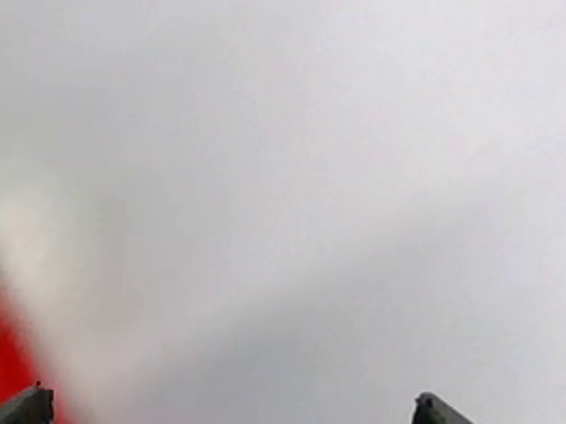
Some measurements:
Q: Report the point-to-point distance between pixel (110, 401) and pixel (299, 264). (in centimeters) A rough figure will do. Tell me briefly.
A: Straight-line distance, pixel (110, 401) to pixel (299, 264): 11 centimeters.
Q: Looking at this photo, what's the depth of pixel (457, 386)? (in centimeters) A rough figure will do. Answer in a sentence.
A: The distance from the camera to pixel (457, 386) comes out to 40 centimeters.
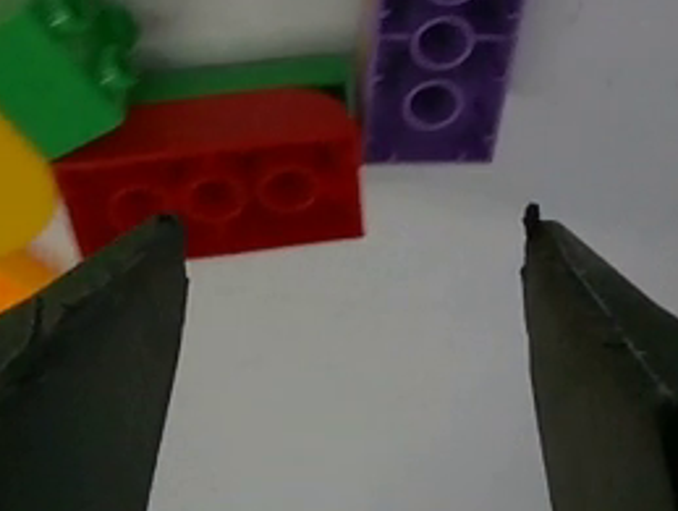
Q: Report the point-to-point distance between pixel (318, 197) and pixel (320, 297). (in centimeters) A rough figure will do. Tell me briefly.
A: Straight-line distance, pixel (318, 197) to pixel (320, 297): 7 centimeters.
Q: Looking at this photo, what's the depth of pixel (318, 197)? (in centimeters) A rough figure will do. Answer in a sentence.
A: The distance from the camera to pixel (318, 197) comes out to 23 centimeters.
